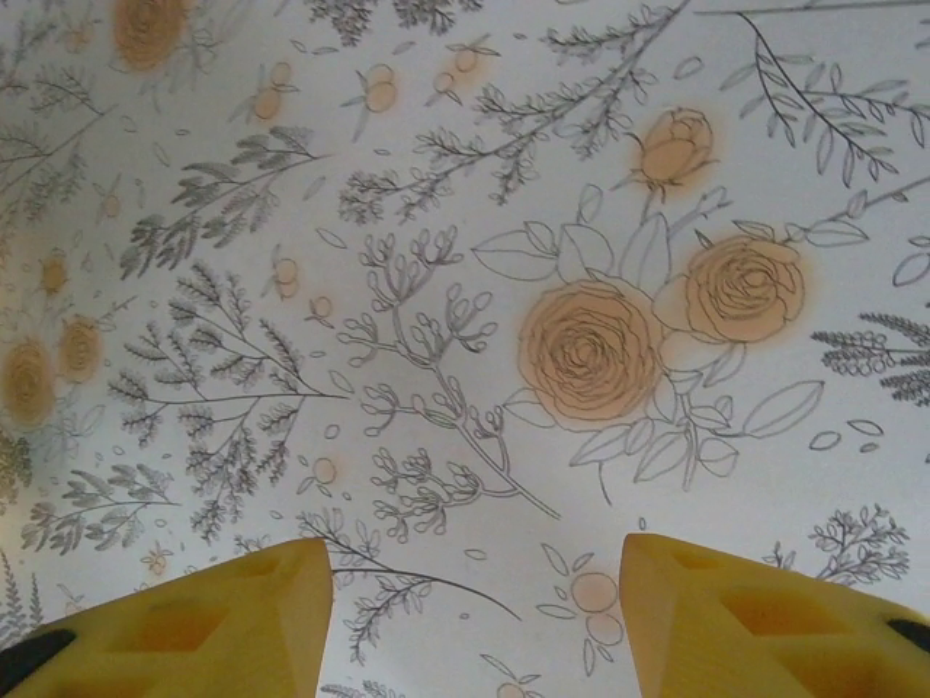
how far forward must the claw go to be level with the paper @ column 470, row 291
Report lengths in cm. 9.0
